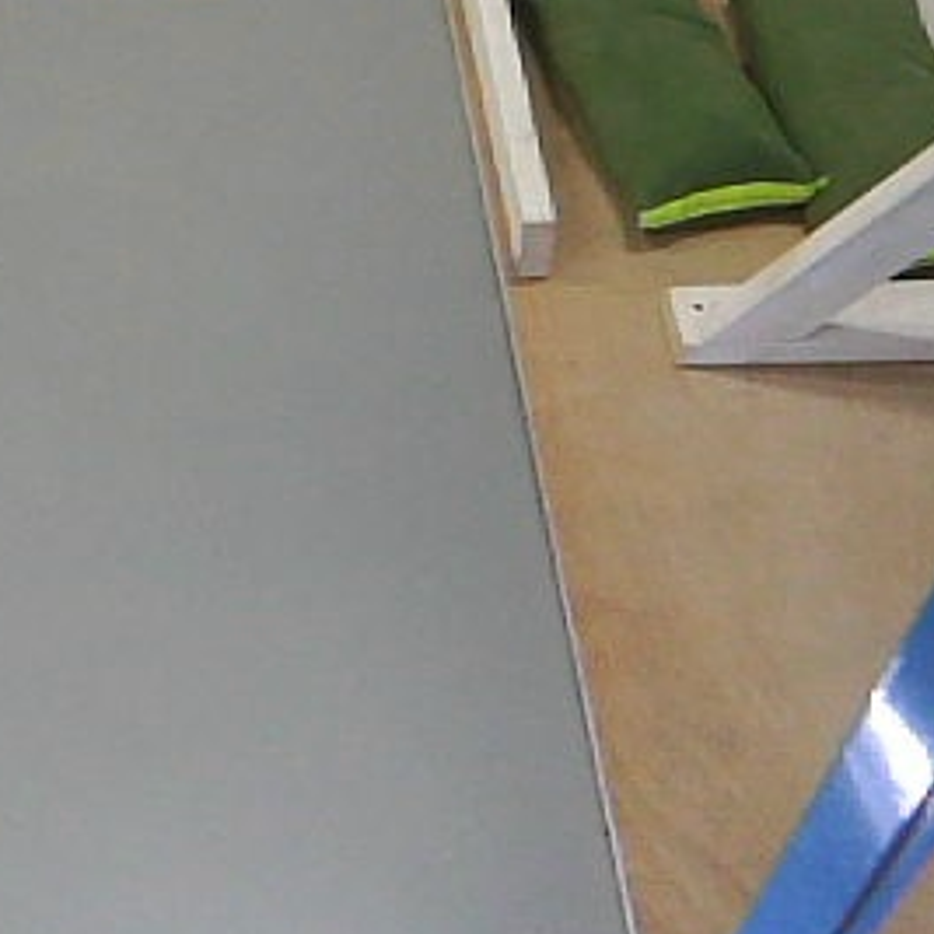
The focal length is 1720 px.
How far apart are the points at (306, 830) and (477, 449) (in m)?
0.43
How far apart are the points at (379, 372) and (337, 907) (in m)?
0.56
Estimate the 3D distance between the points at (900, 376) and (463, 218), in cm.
47.0
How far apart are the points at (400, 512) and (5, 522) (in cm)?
36.5
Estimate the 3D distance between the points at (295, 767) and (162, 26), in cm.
99.1
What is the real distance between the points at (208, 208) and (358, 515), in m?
0.44
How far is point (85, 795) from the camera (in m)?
1.41
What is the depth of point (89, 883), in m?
1.35
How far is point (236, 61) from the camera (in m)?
2.02
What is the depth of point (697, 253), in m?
1.78
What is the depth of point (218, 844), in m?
1.37
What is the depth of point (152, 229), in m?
1.84
